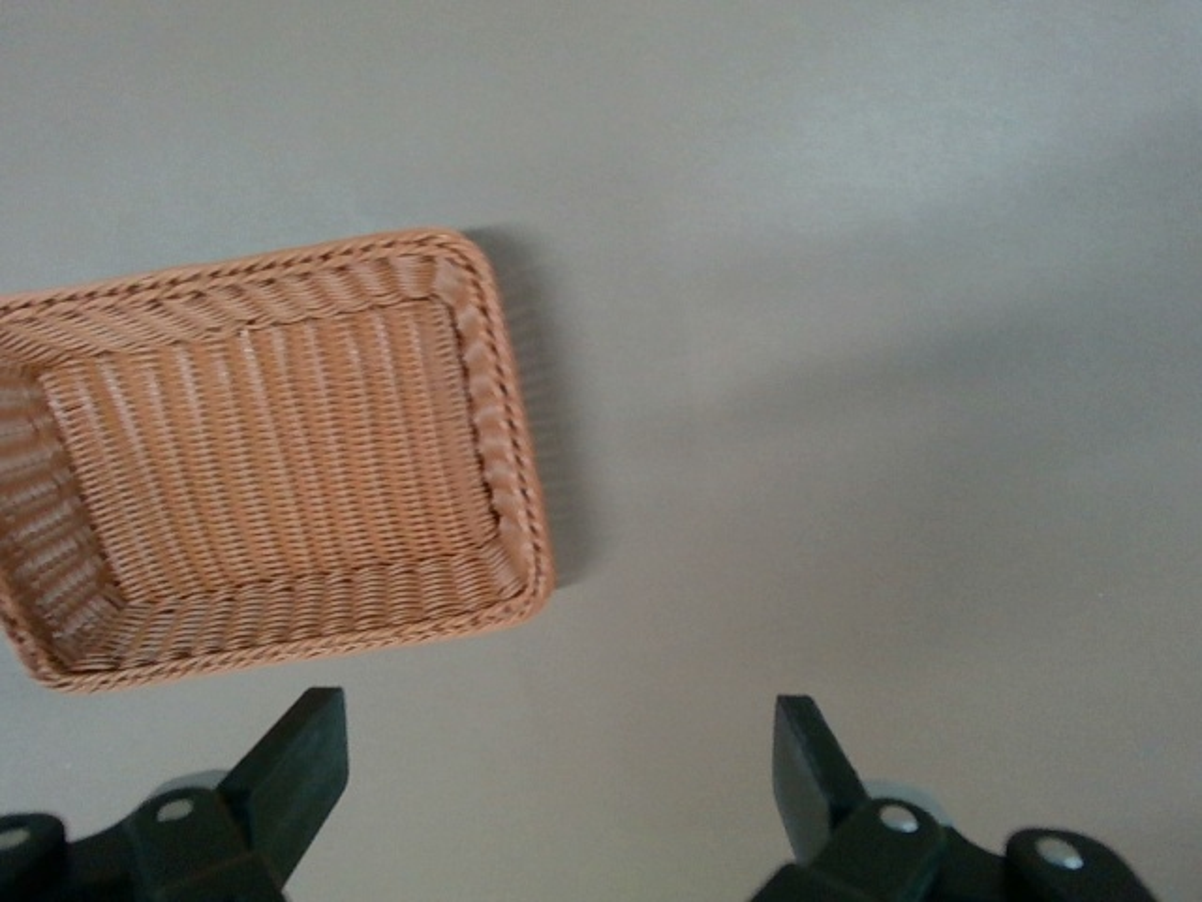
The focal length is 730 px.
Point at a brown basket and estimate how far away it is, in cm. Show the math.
Position in the image: (265, 455)
Edge pixels: (222, 264), (287, 659)
Apparent span = √((287 - 222)² + (659 - 264)²) = 400 px
True span ≈ 24.4 cm
Depth = focal length × true span / apparent span = 730 × 24.4 / 400 = 44.5 cm
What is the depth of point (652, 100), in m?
0.453
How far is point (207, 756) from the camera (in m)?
0.540
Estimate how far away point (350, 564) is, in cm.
50.8
